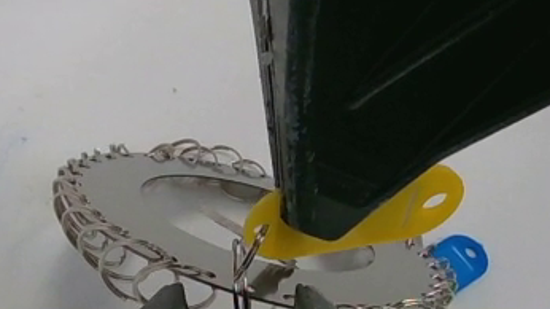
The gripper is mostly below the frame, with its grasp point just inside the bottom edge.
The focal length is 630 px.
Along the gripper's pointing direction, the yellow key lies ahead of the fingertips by 9 mm.
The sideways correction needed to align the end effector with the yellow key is 42 mm to the right.
